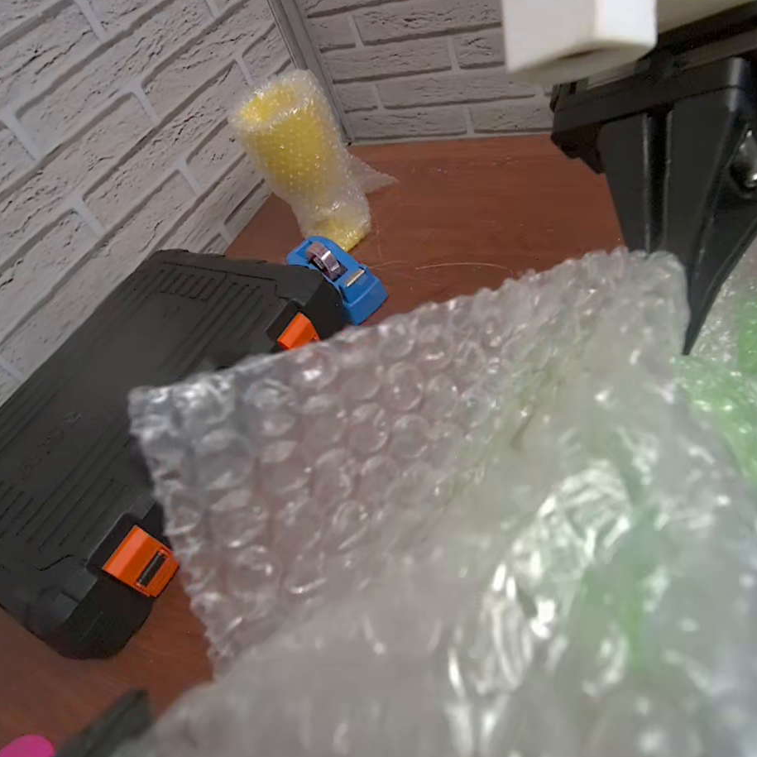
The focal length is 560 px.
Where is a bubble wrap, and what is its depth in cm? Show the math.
Pixel: (285, 122)
Opposite edges: (273, 190), (341, 141)
Apparent size = sqrt((341 - 273)^2 + (190 - 141)^2) = 84 px
Actual size: about 9.4 cm
Depth = focal length * actual size / apparent size = 560 * 9.4 / 84 = 62.7 cm
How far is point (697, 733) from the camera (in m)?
0.06
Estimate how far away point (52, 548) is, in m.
0.41
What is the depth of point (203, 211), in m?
0.75
